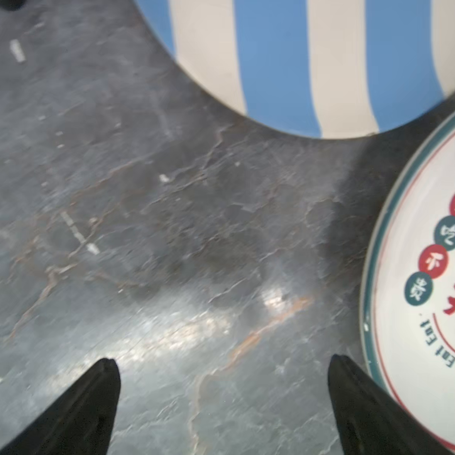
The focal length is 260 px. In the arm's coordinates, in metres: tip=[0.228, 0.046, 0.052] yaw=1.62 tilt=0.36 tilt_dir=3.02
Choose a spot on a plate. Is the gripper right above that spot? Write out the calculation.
Plate: at (333, 65)
Spot straight below the gripper: (215, 312)
Gap right in the picture ≈ 0.057 m
Gap up in the picture ≈ 0.117 m
Picture right, in the arm's axes = (cos(yaw), sin(yaw)) = (cos(1.62), sin(1.62)) = (-0.049, 0.999)
Picture up, in the arm's axes = (-sin(yaw), cos(yaw)) = (-0.999, -0.049)
Move = gap right × picture right + gap up × picture up = 0.057 × (-0.049, 0.999) + 0.117 × (-0.999, -0.049) = (-0.120, 0.051) m
Goal = tip + move = (0.228, 0.046) + (-0.120, 0.051) = (0.108, 0.097) m
Length of the move = √((-0.120)² + 0.051²) = 0.130 m
Lined up (within 0.02 m)? 0.130 ≥ 0.02, so no
